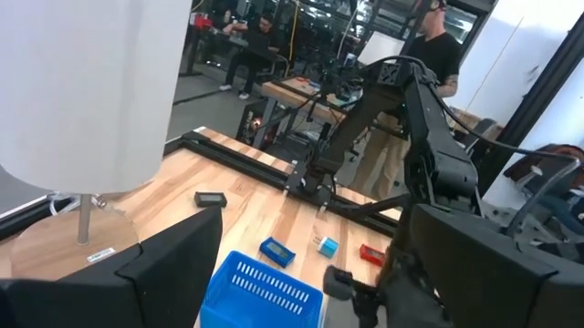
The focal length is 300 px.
- farther object (pixel (64, 306) | pixel (80, 244)): pixel (80, 244)
- distance camera to pixel (232, 69) (metres): 4.429
- camera range to pixel (162, 20) (metres): 0.262
